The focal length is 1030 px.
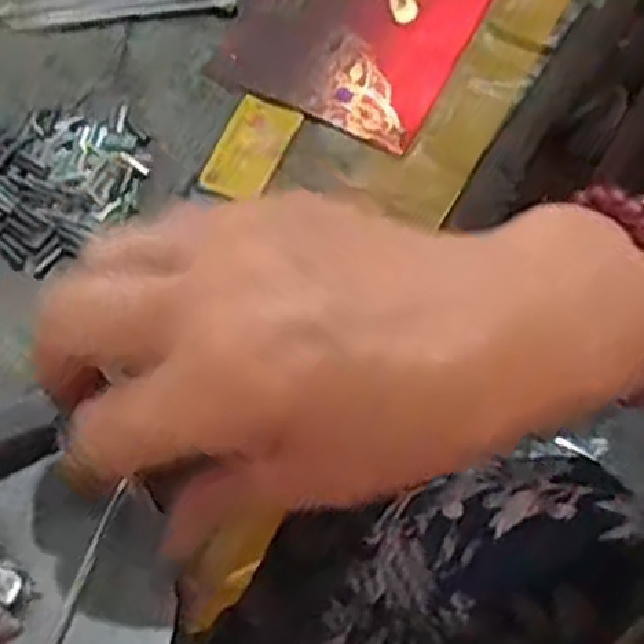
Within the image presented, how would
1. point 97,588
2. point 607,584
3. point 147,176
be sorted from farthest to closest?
point 607,584 > point 147,176 > point 97,588

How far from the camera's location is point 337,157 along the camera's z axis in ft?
1.325

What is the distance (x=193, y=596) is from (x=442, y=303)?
0.133 metres

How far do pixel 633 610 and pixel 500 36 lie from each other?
0.265 m

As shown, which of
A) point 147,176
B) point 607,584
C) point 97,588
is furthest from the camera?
point 607,584

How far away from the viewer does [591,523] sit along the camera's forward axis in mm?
522

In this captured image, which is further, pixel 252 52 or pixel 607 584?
pixel 607 584

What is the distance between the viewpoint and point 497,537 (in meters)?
0.510

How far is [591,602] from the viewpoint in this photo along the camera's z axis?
0.485 m

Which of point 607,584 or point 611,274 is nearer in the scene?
point 611,274

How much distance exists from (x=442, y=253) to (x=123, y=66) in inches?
7.62

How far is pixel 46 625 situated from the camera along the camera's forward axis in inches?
12.52

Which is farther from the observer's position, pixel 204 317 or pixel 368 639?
pixel 368 639

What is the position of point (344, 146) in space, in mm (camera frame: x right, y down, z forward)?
(8, -65, 407)

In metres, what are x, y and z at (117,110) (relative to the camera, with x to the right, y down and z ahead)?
(-0.079, -0.080, 0.414)

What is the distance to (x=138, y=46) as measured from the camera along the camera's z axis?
42.8 centimetres

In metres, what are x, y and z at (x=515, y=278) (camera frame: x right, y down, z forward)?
(0.051, -0.011, 0.278)

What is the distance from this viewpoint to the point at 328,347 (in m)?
0.261

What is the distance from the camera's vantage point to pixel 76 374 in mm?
279

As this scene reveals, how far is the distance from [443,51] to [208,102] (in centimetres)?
9.4

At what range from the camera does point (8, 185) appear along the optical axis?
0.393m

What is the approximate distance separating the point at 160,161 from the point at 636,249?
0.634 ft

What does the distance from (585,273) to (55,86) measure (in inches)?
9.30
